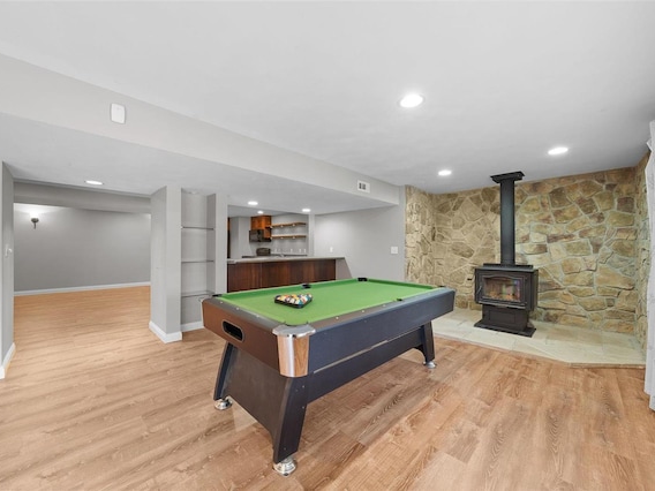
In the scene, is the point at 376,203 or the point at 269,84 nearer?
the point at 269,84

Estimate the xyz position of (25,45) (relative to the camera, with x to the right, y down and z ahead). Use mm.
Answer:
(-1648, -1091, 1405)

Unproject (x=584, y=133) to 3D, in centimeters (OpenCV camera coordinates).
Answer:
(240, -106, 268)

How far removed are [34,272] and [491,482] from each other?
924 cm

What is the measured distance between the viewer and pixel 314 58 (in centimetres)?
156

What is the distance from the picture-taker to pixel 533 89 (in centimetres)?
192

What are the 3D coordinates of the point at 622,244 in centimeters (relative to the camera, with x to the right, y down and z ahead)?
(408, -1, 400)

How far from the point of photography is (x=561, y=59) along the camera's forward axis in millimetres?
1626

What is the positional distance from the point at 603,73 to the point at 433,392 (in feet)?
8.29

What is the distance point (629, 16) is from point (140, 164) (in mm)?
3392

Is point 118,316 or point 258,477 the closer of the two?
point 258,477

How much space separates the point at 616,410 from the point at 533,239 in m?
3.06

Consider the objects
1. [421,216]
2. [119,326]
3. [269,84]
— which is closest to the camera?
[269,84]

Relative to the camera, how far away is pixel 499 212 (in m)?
4.70

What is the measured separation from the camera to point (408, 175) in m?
4.15

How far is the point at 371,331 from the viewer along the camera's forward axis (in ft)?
5.89

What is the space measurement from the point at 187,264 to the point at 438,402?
353 cm

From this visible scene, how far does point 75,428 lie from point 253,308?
1.43m

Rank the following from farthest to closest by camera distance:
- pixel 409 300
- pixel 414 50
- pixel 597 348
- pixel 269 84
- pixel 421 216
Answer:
pixel 421 216 → pixel 597 348 → pixel 409 300 → pixel 269 84 → pixel 414 50

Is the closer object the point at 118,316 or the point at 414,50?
the point at 414,50

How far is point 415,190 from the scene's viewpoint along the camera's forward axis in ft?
16.6

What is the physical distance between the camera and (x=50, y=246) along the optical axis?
643 cm

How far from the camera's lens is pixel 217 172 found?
9.18ft
